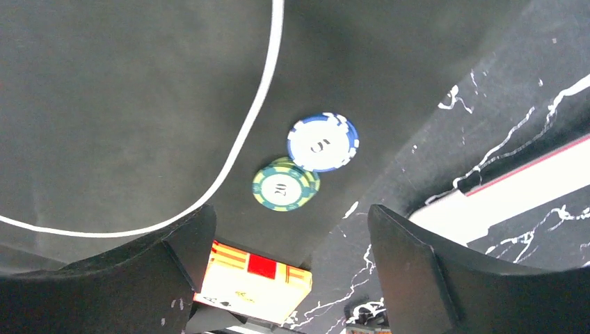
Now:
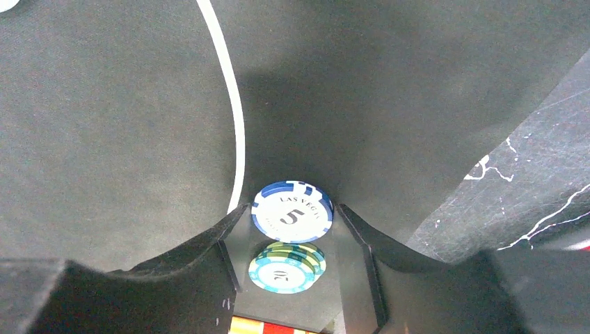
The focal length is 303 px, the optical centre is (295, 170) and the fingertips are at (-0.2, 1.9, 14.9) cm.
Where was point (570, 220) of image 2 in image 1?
[509, 154]
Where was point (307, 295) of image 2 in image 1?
[298, 218]
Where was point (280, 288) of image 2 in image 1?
[277, 204]
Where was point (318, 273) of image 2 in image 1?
[312, 191]
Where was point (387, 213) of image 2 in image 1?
[377, 134]
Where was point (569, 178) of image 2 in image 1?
[510, 114]
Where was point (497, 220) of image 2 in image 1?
[458, 150]
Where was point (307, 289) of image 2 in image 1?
[300, 206]
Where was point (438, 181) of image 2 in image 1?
[420, 105]
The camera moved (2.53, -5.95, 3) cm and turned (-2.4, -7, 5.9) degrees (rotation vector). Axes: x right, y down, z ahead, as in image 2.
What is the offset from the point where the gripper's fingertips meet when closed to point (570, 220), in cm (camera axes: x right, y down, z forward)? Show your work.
Same point in image 1: (509, 154)
Lens distortion: small
Corrected for the turn = (509, 154) rotated by (2.4, 7, -5.9) degrees = (567, 113)
Parallax in y = 113 − 220 = -107 px
Pixels from centre = 113 − 170 = -57 px
Depth = (focal length × move down − pixels from centre × move ahead) / parallax = (303 × (-5.95) − (-57) × 3) / (-107) = (-1802.85 − (-171)) / (-107) = -1631.85 / (-107) = 15.3 cm
Right of the camera ≈ 14.1 cm
Down from the camera ≈ 2.6 cm
From the fingertips = (right, down, depth) − fingertips = (14.1, 2.6, 15.3) − (-0.2, 1.9, 14.9) = (14.3, 0.7, 0.4) cm
Between the fingers? no
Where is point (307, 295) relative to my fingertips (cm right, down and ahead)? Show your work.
Same point in image 1: (298, 218)
Lens distortion: small
Corrected for the turn = (298, 218) rotated by (2.4, 7, -5.9) degrees = (339, 203)
Parallax in y = 203 − 295 = -92 px
Pixels from centre = 203 − 170 = 33 px
Depth = (focal length × move down − pixels from centre × move ahead) / parallax = (303 × (-5.95) − 33 × 3) / (-92) = (-1802.85 − 99) / (-92) = -1901.85 / (-92) = 20.7 cm
Right of the camera = (x − centre x) × depth / focal length = (307 − 295) × 20.7 / 303 = 0.8 cm
Down from the camera = (y − centre y) × depth / focal length = (295 − 170) × 20.7 / 303 = 8.5 cm
From the fingertips = (right, down, depth) − fingertips = (0.8, 8.5, 20.7) − (-0.2, 1.9, 14.9) = (1.0, 6.6, 5.8) cm
Between the fingers? no
